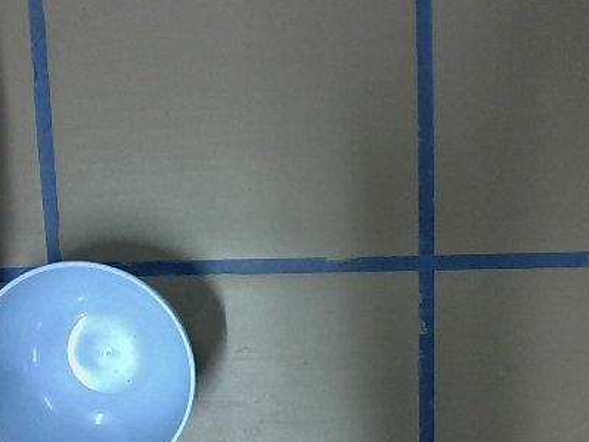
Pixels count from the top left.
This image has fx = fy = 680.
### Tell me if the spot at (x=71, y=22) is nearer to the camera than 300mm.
No.

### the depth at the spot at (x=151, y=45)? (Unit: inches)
17.3in.

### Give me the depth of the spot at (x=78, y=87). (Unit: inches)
17.4in.

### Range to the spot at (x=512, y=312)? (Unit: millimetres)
441mm.

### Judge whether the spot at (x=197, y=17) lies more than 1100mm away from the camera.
No.

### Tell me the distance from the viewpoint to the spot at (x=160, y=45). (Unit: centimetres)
43.8cm.

